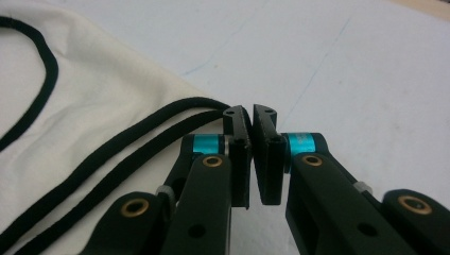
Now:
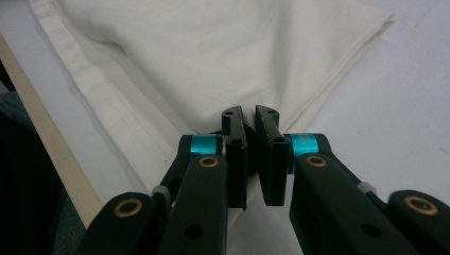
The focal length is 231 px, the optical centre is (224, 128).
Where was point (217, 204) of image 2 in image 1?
on the gripper
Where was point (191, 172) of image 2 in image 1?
on the gripper
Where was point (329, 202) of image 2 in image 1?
on the gripper
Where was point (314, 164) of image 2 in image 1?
on the gripper
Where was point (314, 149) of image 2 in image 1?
on the gripper
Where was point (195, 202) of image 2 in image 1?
on the gripper
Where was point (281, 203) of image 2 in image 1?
on the gripper
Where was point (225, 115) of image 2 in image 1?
on the gripper
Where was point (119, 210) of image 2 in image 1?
on the gripper
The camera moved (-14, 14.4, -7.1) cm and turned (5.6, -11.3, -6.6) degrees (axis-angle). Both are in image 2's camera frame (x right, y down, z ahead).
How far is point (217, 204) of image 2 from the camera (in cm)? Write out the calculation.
Same point in image 1: it moves with the camera, so can't triangulate
Depth ≈ 5.6 cm
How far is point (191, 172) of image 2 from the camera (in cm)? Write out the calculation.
Same point in image 1: it moves with the camera, so can't triangulate
Depth ≈ 6.8 cm
